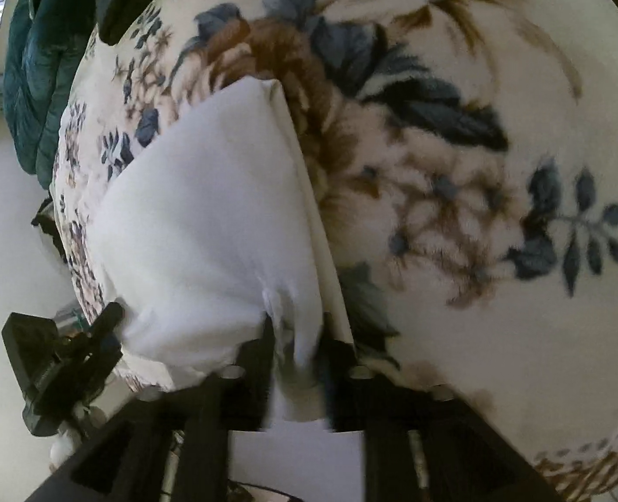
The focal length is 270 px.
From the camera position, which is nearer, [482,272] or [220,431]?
[220,431]

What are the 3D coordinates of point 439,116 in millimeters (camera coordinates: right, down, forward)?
(51, -52, 87)

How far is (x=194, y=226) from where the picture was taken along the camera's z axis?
0.141 m

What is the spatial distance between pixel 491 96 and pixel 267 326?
13.6 centimetres

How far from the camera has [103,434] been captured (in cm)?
4.2

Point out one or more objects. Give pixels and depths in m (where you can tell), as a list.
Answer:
- white cloth (205, 225): 0.137 m
- teal quilt (43, 68)
- floral blanket (493, 347): 0.097 m

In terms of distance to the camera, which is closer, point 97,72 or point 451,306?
point 451,306

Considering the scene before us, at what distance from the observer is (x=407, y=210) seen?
4.18 inches

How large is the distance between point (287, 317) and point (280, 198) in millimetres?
52

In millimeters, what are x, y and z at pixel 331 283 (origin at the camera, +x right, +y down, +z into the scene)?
(10, 14, 118)

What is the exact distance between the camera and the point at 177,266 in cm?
15.5

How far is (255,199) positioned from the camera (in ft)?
0.389

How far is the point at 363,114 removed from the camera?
0.104 meters

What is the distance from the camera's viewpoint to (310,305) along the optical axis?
113 mm

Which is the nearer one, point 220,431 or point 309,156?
point 220,431

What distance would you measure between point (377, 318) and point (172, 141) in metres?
0.148

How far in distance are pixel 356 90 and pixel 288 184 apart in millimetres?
52

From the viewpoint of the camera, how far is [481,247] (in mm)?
92
